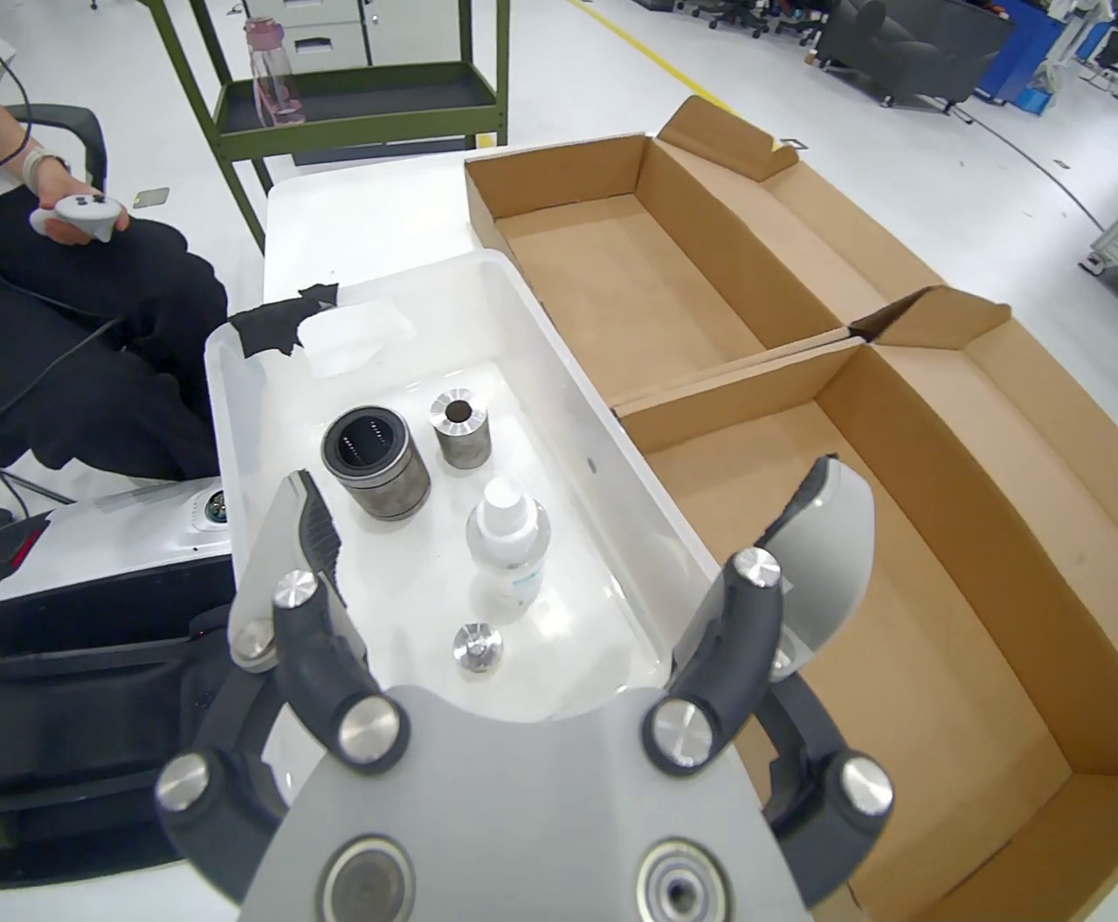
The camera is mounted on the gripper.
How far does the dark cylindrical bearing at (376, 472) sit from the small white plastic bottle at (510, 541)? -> 0.104 meters
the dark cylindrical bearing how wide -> 0.046 meters
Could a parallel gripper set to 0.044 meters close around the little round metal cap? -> Yes
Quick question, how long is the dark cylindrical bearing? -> 0.078 meters
